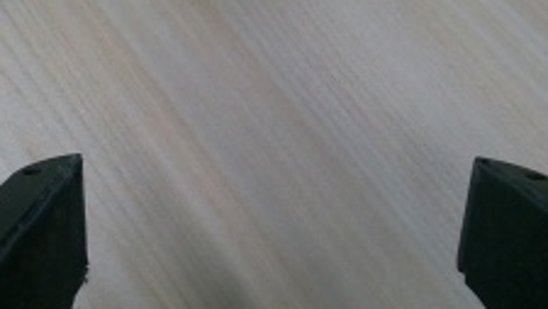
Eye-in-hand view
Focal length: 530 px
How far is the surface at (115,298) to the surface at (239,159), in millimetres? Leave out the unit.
49
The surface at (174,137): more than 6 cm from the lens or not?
yes
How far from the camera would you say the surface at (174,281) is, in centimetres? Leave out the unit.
14
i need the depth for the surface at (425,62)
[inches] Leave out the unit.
6
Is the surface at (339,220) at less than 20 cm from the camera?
yes
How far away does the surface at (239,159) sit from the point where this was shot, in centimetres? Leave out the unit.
15
